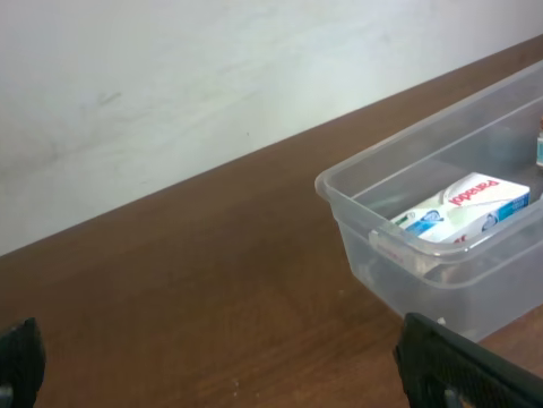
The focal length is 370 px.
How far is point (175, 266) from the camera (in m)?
0.430
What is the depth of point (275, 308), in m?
0.325
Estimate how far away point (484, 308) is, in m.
0.226
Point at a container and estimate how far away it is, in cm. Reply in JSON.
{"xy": [498, 273], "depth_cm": 21.6}
